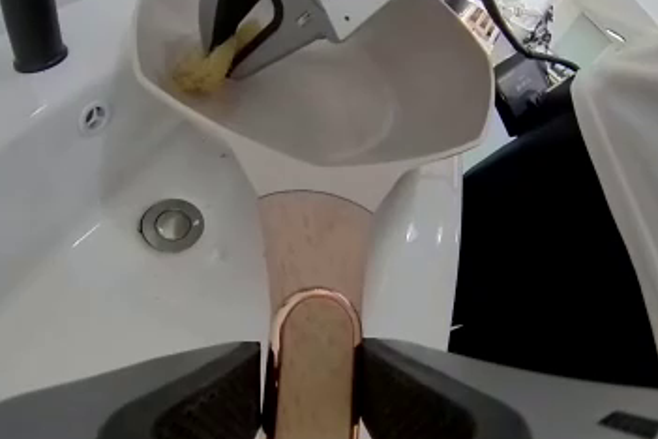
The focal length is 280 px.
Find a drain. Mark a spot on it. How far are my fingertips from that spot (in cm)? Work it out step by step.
Where the fingertips would meet: pixel (328, 326), depth ≈ 11.0 cm
Drain: pixel (171, 226), depth ≈ 25.0 cm
Forward = object depth - fingertip depth = 25.0 - 11.0 = 14.0 cm
Right of the fingertips ≈ -13.8 cm
Down from the fingertips ≈ -2.5 cm
Total distance = √(forward² + right² + down²) = √(14.0² + (-13.8)² + (-2.5)²) = 19.8 cm
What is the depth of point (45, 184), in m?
0.167
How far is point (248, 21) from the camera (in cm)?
22.4
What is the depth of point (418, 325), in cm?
15.5
